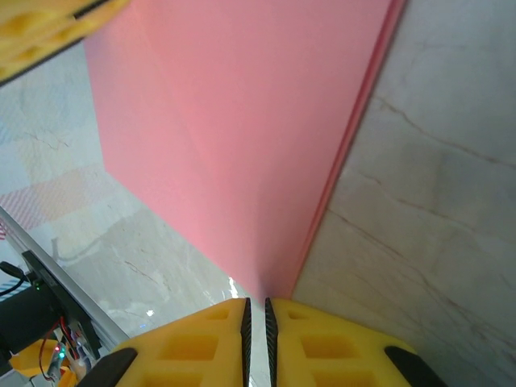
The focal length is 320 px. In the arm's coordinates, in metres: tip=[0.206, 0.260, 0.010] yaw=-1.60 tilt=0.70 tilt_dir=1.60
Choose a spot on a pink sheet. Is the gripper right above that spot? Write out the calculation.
Pink sheet: pixel (230, 101)
Spot straight below the gripper: (267, 306)
Gap right in the picture ~ -0.010 m
Gap up in the picture ~ 0.060 m
Picture right, in the arm's axes = (cos(yaw), sin(yaw)) = (cos(-1.60), sin(-1.60)) = (-0.029, -1.000)
Picture up, in the arm's axes = (-sin(yaw), cos(yaw)) = (1.000, -0.029)
Move = gap right * picture right + gap up * picture up = -0.010 * (-0.029, -1.000) + 0.060 * (1.000, -0.029) = (0.060, 0.008) m
Goal = tip + move = (0.206, 0.260) + (0.060, 0.008) = (0.266, 0.268) m
Length of the move = sqrt(0.060**2 + 0.008**2) = 0.061 m
Lined up (within 0.02 m)? 0.061 >= 0.02, so no
